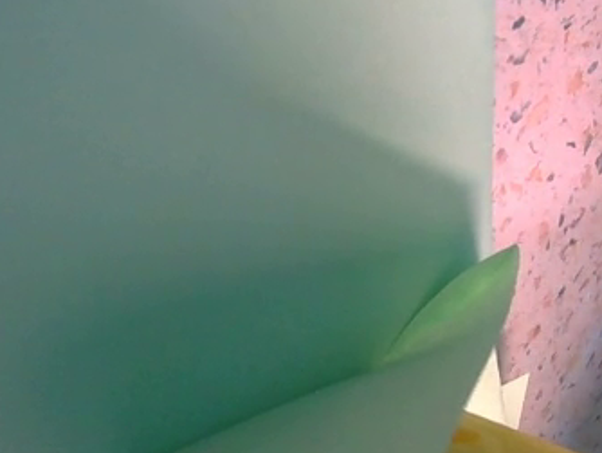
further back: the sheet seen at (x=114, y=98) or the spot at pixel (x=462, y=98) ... The spot at pixel (x=462, y=98)
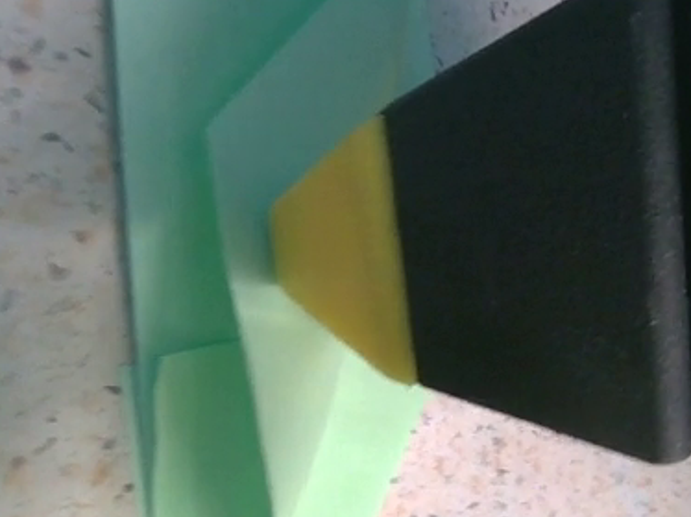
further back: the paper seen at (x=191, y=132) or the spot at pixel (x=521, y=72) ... The paper seen at (x=191, y=132)
